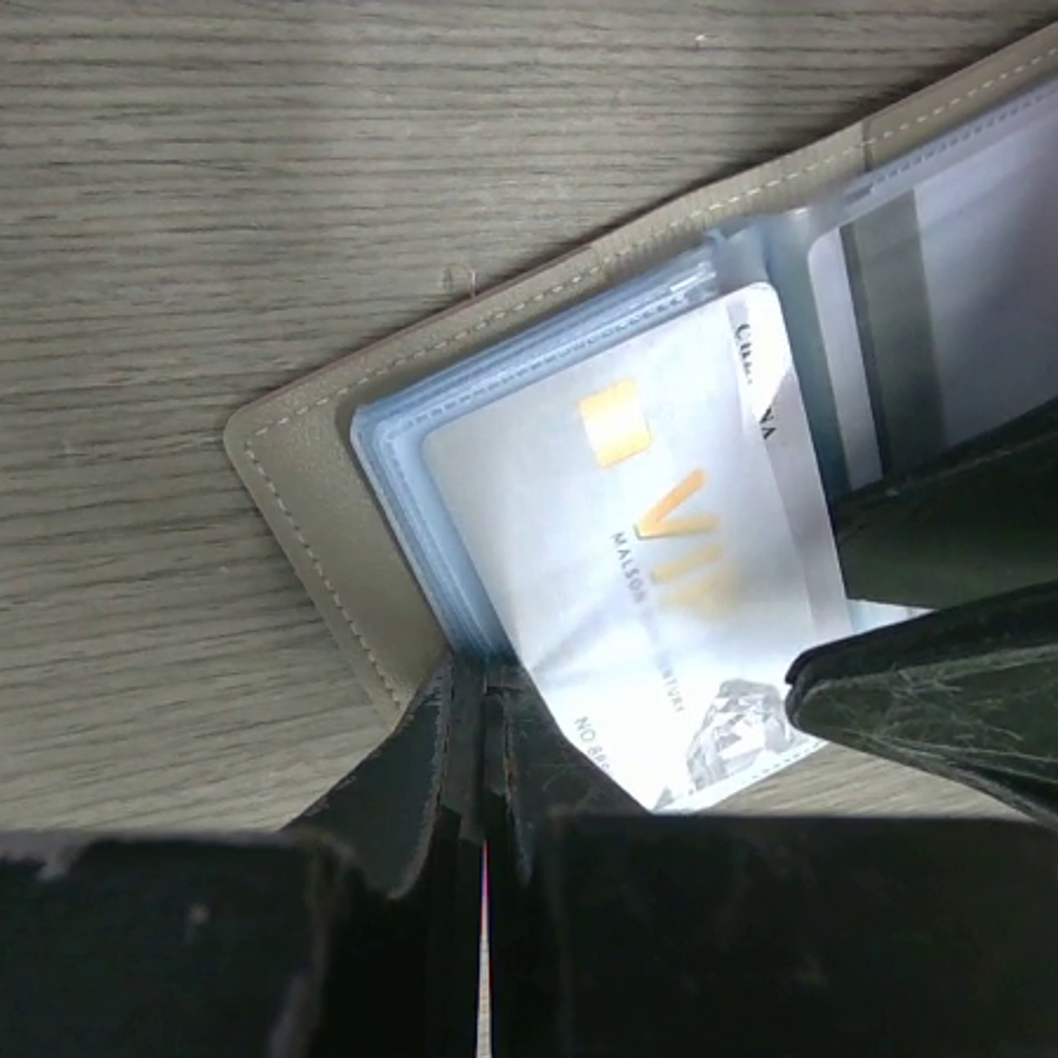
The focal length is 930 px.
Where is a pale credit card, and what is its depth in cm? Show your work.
Location: (652, 570)
Edges: (513, 643), (823, 501)
Apparent span = sqrt((823 - 513)^2 + (643 - 501)^2) = 341 px
True span ≈ 5.3 cm
Distance from the camera = focal length * true span / apparent span = 930 * 5.3 / 341 = 14.5 cm
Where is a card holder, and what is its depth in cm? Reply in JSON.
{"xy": [288, 440], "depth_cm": 12.9}
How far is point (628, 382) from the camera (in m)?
0.129
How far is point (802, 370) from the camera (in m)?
0.142
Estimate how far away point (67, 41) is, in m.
0.102
